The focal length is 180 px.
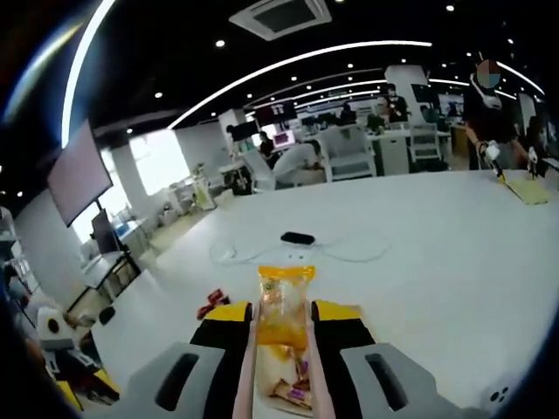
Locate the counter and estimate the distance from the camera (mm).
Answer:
[419, 262], 325 mm

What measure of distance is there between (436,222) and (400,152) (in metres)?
2.224

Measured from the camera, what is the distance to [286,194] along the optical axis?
1.006 meters

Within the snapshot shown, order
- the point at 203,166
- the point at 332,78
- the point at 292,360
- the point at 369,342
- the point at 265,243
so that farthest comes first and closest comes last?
1. the point at 332,78
2. the point at 203,166
3. the point at 265,243
4. the point at 292,360
5. the point at 369,342

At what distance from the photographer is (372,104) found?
4304 mm

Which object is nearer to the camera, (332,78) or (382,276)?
(382,276)

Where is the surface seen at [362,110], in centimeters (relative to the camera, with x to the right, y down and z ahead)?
(240.2, -317.2, 450.5)

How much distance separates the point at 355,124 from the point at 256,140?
2.891 metres

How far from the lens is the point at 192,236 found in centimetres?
86.1

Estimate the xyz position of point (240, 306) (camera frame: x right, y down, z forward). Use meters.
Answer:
(-0.023, 0.050, 0.093)

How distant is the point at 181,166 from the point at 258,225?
532.4cm

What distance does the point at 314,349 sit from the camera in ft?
0.198

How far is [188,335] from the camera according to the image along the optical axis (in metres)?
0.322

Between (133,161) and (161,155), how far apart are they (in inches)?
35.98

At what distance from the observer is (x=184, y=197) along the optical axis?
4.274 metres

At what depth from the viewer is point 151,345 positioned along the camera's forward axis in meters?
0.293

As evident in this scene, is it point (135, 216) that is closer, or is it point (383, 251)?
point (383, 251)

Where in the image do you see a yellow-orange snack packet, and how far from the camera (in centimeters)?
(283, 310), 11.0 centimeters

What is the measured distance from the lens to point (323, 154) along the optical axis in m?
1.742
